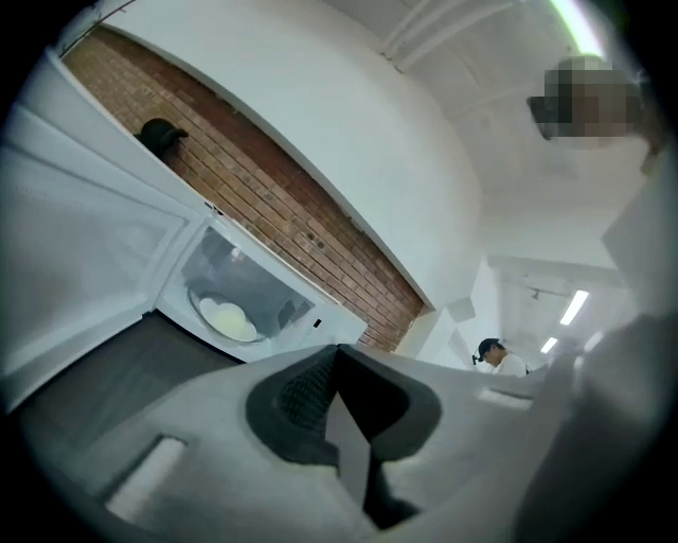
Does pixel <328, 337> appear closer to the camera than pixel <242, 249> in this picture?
no
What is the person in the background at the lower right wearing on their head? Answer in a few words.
A dark cap
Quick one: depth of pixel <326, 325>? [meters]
roughly 0.366 meters
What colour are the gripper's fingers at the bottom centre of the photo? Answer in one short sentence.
The gripper's fingers are black.
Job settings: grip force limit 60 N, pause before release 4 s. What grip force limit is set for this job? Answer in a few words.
60 N
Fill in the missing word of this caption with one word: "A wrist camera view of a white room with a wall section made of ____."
Brick
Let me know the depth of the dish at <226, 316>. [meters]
roughly 0.311 meters
